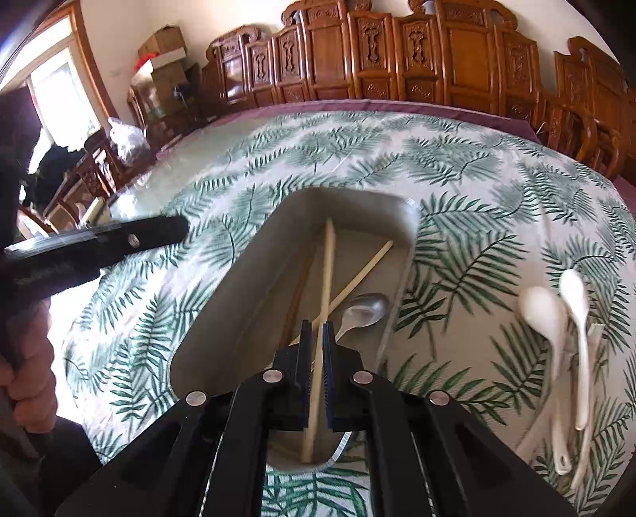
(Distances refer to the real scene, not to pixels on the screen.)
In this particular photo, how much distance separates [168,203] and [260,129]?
0.322 m

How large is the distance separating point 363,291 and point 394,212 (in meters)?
0.073

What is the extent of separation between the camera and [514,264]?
0.182 meters

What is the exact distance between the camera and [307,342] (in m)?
0.104

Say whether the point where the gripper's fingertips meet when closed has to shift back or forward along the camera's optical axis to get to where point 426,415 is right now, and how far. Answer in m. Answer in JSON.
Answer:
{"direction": "back", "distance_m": 0.067}

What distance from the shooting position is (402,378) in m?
0.153

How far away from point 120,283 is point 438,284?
1.383 ft

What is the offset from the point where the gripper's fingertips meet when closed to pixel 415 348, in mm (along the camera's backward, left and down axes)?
(-35, -72, 22)

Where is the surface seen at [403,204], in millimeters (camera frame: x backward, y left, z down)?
(-187, -71, -52)

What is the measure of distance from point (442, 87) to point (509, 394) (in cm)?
118.9

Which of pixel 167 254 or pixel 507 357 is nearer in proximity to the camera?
pixel 507 357

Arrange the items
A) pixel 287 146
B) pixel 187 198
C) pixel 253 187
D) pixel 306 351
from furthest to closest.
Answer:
pixel 287 146, pixel 187 198, pixel 253 187, pixel 306 351

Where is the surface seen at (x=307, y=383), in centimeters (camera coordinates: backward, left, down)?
(-8.0, 0.3, 4.0)

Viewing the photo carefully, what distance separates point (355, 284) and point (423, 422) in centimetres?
14.8

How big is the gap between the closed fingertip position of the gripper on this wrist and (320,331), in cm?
5.9

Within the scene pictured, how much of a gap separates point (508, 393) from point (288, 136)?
0.558 metres

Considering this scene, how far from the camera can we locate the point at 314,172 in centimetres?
34.6

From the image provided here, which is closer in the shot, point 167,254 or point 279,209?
point 279,209

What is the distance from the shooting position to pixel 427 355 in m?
0.159

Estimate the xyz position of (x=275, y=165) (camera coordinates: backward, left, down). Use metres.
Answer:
(-0.392, 0.070, -0.177)

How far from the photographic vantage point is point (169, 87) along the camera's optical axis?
3.875 feet

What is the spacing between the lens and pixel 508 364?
133 mm

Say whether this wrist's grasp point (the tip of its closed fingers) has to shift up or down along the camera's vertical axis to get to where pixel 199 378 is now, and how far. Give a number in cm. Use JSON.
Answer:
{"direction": "down", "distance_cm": 4.5}

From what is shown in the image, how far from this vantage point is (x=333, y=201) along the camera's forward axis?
225mm

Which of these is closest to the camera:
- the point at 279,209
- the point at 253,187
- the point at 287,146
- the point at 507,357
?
the point at 507,357

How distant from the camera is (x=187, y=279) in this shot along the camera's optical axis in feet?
0.852

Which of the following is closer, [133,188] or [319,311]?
[319,311]
